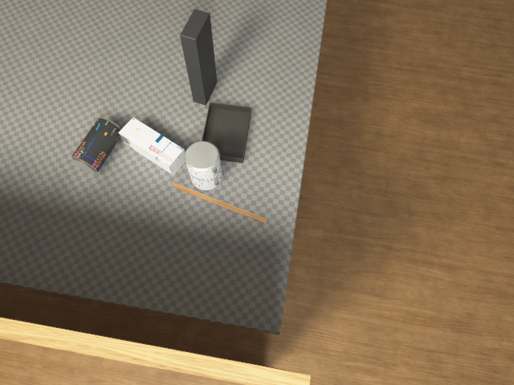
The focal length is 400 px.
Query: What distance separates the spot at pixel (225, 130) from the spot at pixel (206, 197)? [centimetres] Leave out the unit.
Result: 18.8
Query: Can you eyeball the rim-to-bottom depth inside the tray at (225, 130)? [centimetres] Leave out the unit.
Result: 2.0
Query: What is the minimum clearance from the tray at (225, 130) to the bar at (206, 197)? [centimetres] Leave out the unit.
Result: 8.5
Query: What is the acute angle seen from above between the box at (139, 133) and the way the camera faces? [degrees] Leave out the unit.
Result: 59
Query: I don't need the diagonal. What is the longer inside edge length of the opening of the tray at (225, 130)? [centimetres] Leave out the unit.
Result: 14.3
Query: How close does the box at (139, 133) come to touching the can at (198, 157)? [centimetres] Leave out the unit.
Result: 3.0
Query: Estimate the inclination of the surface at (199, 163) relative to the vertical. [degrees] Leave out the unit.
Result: 90
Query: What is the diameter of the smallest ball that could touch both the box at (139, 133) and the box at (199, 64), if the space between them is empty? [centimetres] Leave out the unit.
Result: 14.3
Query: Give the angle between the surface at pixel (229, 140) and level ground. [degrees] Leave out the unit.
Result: 0
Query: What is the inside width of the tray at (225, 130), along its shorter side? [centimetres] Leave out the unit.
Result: 10.2
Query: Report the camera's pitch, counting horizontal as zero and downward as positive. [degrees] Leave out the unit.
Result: 67
